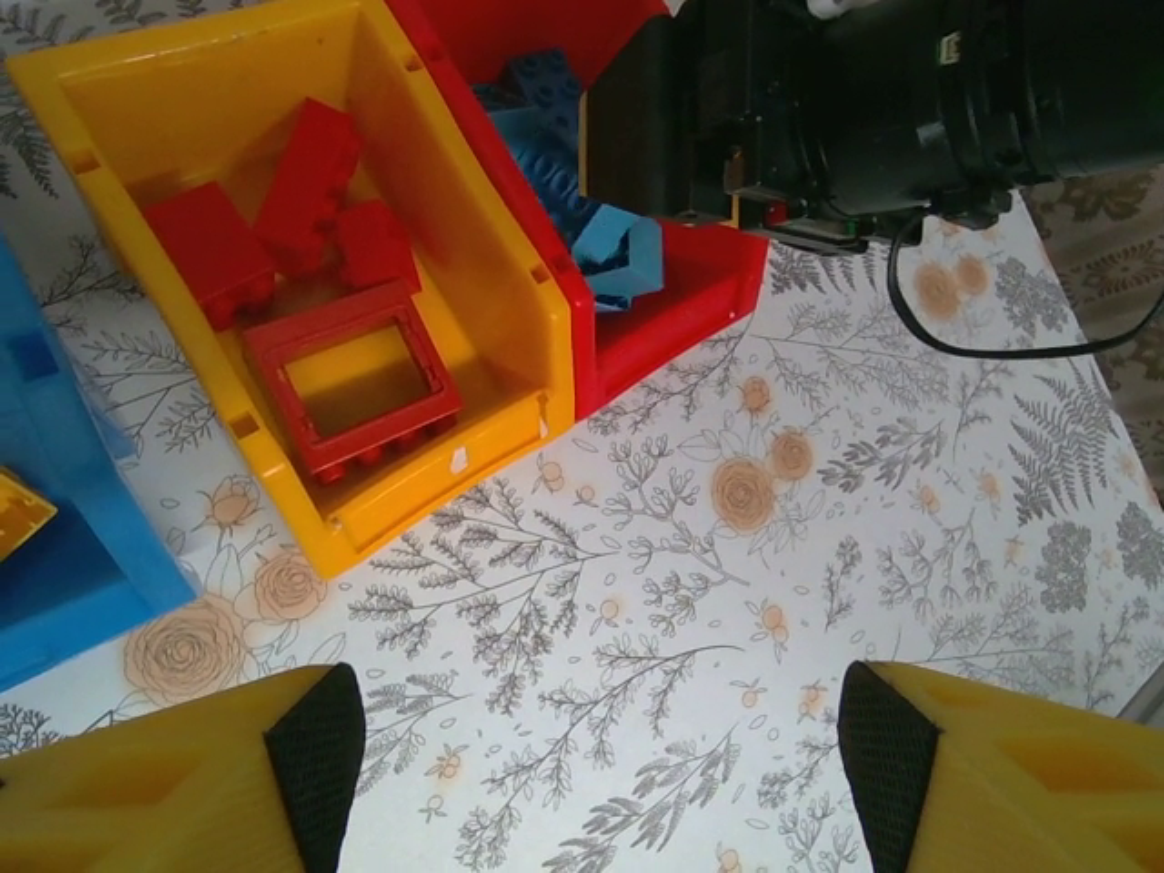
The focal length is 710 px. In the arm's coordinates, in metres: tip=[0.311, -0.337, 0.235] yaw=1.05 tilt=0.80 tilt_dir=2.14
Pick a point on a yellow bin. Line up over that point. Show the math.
Yellow bin: pixel (419, 464)
Spot straight below the gripper: (368, 641)
Error right in the picture ≈ 0.008 m
Error up in the picture ≈ 0.064 m
Picture right, in the arm's axes = (cos(yaw), sin(yaw)) = (cos(1.05), sin(1.05)) = (0.498, 0.867)
Picture up, in the arm's axes = (-sin(yaw), cos(yaw)) = (-0.867, 0.498)
Move = error right · picture right + error up · picture up = 0.008 · (0.498, 0.867) + 0.064 · (-0.867, 0.498) = (-0.052, 0.039) m
Target = tip + move = (0.311, -0.337) + (-0.052, 0.039) = (0.259, -0.298) m
Distance to move = √((-0.052)² + 0.039²) = 0.065 m
Lined up already (within 0.02 m)? 0.065 ≥ 0.02, so no
